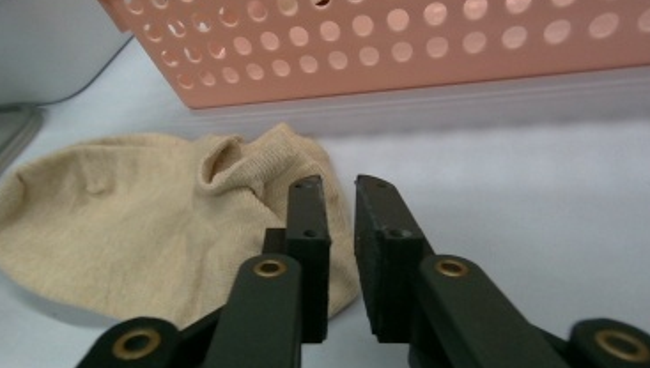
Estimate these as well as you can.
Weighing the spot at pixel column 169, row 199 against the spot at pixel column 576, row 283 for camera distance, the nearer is the spot at pixel column 576, row 283.
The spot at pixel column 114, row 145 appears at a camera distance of 17.9 centimeters.
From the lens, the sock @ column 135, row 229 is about 15.3 centimeters away.
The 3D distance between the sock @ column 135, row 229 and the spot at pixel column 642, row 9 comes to 20.9 centimeters.
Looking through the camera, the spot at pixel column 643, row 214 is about 12.4 centimeters away.
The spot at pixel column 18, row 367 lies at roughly 14.5 centimeters from the camera.
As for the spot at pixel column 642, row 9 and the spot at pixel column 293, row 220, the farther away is the spot at pixel column 642, row 9.
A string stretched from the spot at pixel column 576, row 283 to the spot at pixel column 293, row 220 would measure 9.1 centimeters.
